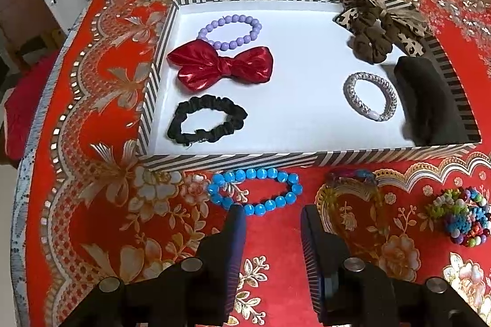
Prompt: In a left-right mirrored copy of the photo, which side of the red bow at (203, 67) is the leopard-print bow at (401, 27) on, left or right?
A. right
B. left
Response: B.

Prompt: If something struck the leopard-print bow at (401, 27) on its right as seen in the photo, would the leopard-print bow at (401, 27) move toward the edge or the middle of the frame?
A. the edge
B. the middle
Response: B.

